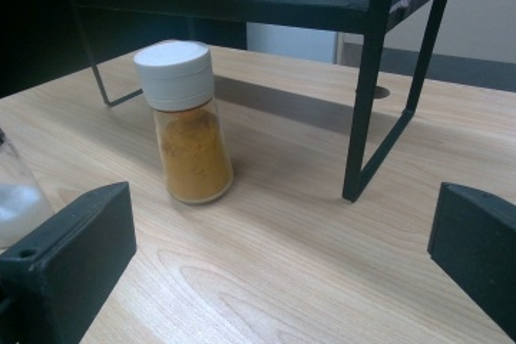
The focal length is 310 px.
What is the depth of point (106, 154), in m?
0.46
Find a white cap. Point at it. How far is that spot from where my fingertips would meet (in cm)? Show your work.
Where the fingertips would meet: at (277, 190), depth ≈ 11.2 cm
White cap: at (174, 60), depth ≈ 25.6 cm
Ahead = object depth - fingertip depth = 25.6 - 11.2 = 14.4 cm
Right of the fingertips ≈ -7.4 cm
Down from the fingertips ≈ -9.8 cm
Distance = √(ahead² + right² + down²) = √(14.4² + (-7.4)² + (-9.8)²) = 18.9 cm
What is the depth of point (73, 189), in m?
0.39
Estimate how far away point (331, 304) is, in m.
0.24
